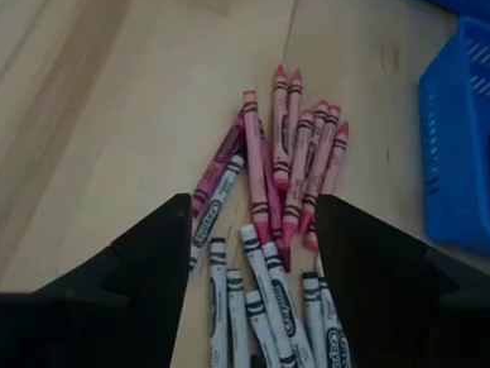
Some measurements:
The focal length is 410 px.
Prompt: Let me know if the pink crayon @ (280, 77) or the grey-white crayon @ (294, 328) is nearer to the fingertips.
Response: The grey-white crayon

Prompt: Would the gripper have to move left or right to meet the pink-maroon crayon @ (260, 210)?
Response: Right

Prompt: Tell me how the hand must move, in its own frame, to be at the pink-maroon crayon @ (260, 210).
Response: 1.3 cm to the right, then 5.9 cm down, then 10.9 cm forward

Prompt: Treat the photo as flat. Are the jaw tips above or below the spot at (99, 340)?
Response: Above

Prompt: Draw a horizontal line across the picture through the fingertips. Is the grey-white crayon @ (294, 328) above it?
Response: No

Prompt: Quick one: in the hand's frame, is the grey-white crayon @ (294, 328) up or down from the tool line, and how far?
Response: 10.5 cm down

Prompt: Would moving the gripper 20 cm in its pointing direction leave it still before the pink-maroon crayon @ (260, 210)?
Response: No

